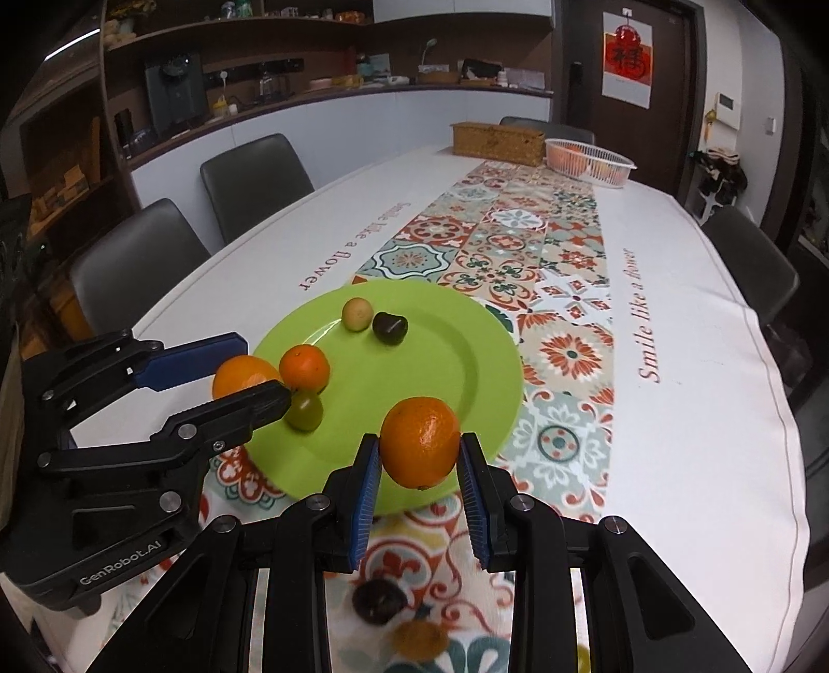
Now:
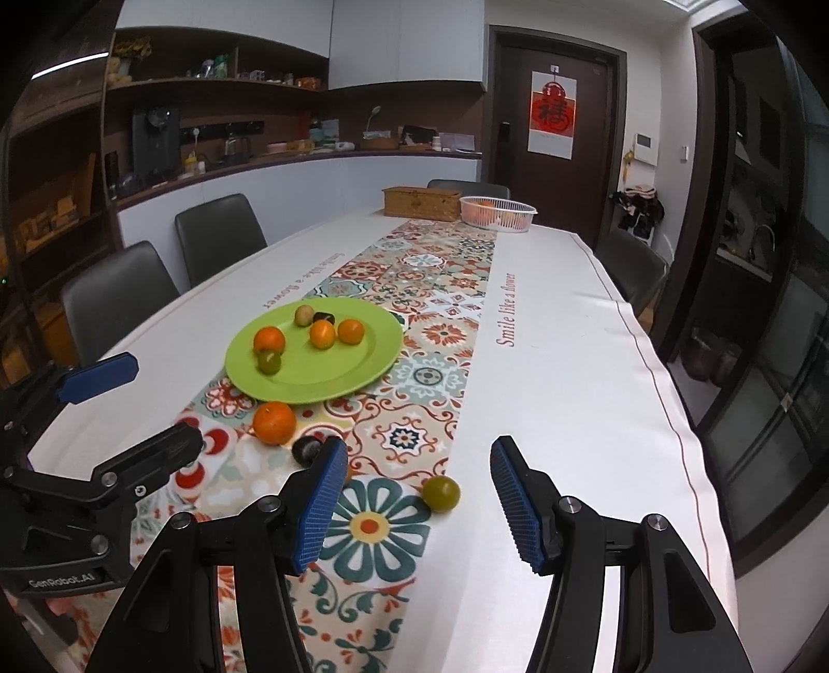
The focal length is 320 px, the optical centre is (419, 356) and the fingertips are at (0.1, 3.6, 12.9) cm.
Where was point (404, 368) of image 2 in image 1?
[523, 427]
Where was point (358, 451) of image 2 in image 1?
[455, 592]
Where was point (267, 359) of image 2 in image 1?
[300, 407]
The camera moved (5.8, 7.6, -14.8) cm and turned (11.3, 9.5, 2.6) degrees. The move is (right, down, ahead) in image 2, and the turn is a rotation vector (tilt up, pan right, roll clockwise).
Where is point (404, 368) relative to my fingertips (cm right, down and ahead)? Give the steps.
Same point in image 1: (523, 427)
Lens distortion: small
Corrected for the turn = (523, 427) rotated by (-11.3, -9.5, -2.6) degrees = (476, 489)
Disparity in y = 489 − 368 = 121 px
Pixels from centre = 489 − 356 = 133 px
Depth = (focal length × move down − pixels from centre × move ahead) / disparity = (320 × 7.6 − 133 × (-14.8)) / 121 = (2432 − (-1968.4)) / 121 = 4400.4 / 121 = 36.4 cm
Right of the camera = (x − centre x) × depth / focal length = (404 − 419) × 36.4 / 320 = -1.7 cm
Down from the camera = (y − centre y) × depth / focal length = (368 − 356) × 36.4 / 320 = 1.4 cm
Offset = (right, down, depth) − fingertips = (-1.7, 1.4, 36.4) − (0.1, 3.6, 12.9) = (-1.8, -2.2, 23.5) cm
Would the fingertips close on that exact spot? no
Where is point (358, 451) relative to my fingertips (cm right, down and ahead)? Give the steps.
Same point in image 1: (455, 592)
Lens distortion: too large to triangulate
Depth ≈ 26.6 cm
Right of the camera ≈ -5.3 cm
Down from the camera ≈ 8.2 cm
Offset = (right, down, depth) − fingertips = (-5.3, 8.2, 26.6) − (0.1, 3.6, 12.9) = (-5.4, 4.6, 13.7) cm
Would the fingertips close on that exact spot? no
